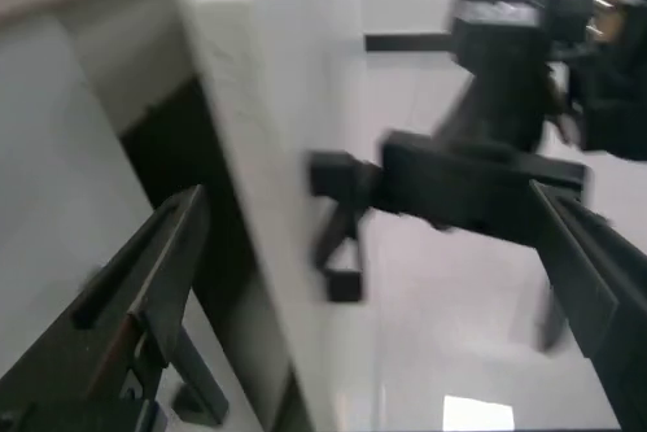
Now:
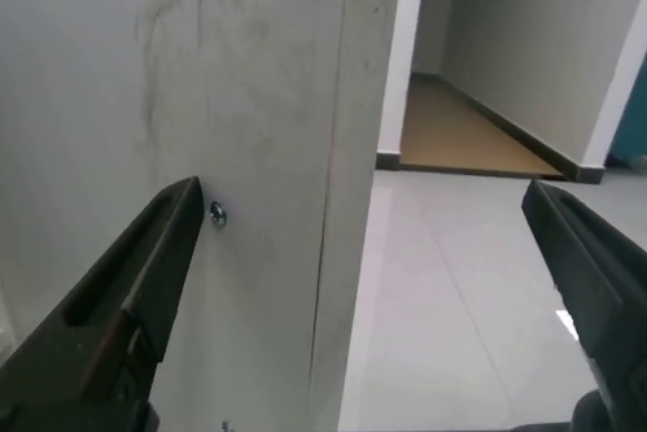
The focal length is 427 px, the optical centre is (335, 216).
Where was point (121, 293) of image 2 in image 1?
on the gripper
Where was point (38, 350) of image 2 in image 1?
on the gripper
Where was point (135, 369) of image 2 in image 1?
on the gripper
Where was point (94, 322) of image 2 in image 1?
on the gripper
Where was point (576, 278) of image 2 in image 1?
on the gripper
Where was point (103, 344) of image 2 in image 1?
on the gripper
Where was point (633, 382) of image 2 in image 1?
on the gripper
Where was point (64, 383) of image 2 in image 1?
on the gripper
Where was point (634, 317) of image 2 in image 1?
on the gripper
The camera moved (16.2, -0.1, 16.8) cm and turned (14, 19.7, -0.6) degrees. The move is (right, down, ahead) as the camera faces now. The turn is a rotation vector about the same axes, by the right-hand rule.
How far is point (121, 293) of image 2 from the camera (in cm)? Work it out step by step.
In image 1: it moves with the camera, so can't triangulate
Estimated depth ≈ 8.3 cm
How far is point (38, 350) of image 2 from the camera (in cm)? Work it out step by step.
In image 1: it moves with the camera, so can't triangulate
Estimated depth ≈ 7.0 cm
